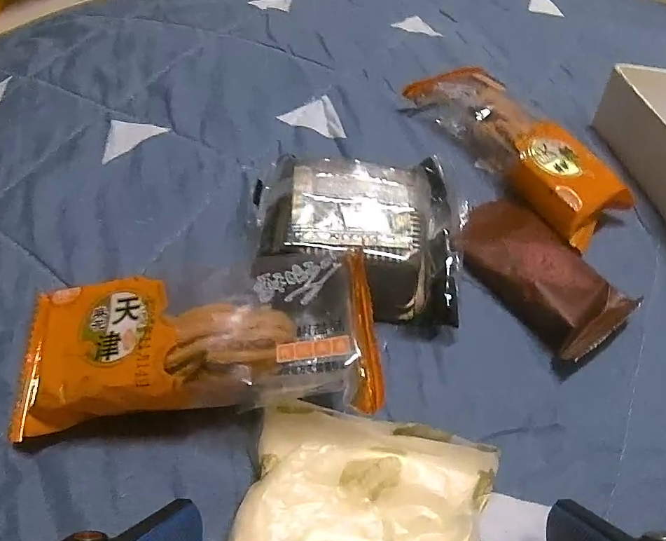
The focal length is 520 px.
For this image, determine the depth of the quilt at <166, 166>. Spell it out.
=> Two hundred fifty millimetres.
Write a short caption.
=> Several individually wrapped snacks lie scattered on blue fabric with white triangles.
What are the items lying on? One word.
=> Quilt
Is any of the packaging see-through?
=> Yes, some of the wrappers have clear sections.
